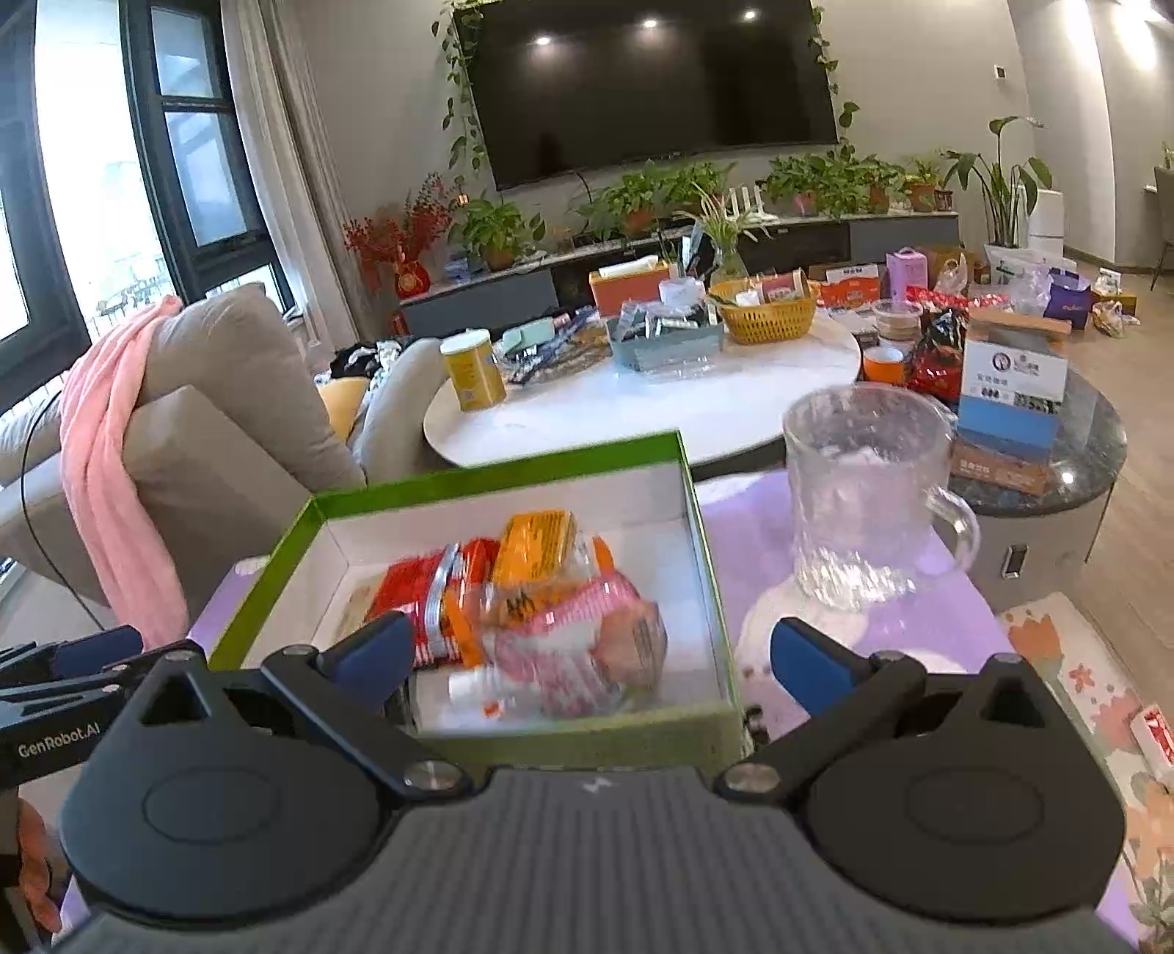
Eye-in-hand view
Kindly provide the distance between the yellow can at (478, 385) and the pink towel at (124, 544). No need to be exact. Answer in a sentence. Between the yellow can at (478, 385) and the pink towel at (124, 544), the distance is 596 millimetres.
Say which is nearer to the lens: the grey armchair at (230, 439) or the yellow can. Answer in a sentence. Between the grey armchair at (230, 439) and the yellow can, the one closer to the camera is the grey armchair.
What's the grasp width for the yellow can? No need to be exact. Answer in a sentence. The real-world width of the yellow can is close to 78 millimetres.
